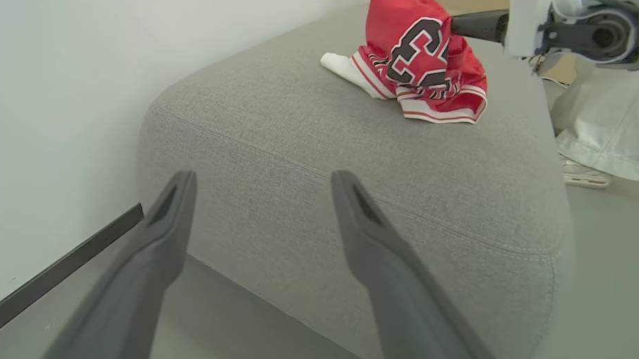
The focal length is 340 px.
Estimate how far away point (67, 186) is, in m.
0.525
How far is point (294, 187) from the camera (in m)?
0.363
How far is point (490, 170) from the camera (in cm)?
33.8
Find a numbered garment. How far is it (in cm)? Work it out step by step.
Location: (417, 56)
Edges: (365, 25), (487, 100)
Size in the image = √((487 - 365)² + (100 - 25)²) = 143 px
True size ≈ 16.3 cm
Depth = focal length × true size / size in the image = 340 × 16.3 / 143 = 38.8 cm
